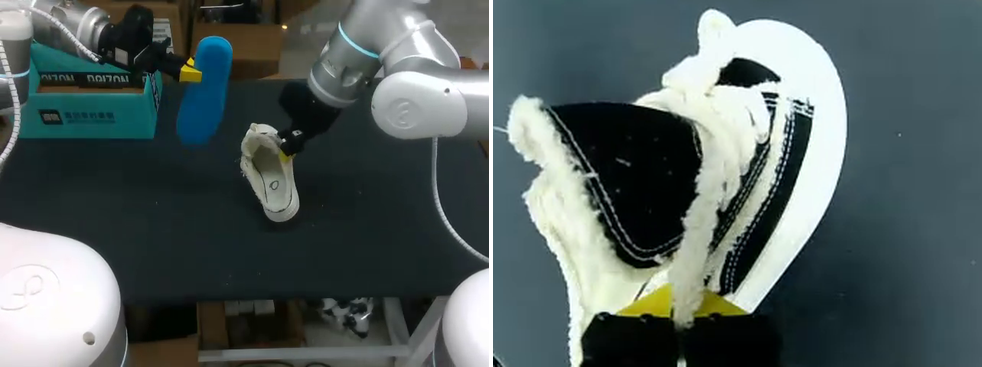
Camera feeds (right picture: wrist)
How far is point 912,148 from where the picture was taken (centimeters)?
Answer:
Approximately 22.3 centimeters
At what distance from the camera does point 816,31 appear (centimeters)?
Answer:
Approximately 25.6 centimeters
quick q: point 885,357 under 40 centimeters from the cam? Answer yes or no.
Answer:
Yes
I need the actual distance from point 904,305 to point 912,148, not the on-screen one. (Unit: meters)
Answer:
Approximately 0.122 meters
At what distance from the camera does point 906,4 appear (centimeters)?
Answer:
Approximately 25.4 centimeters
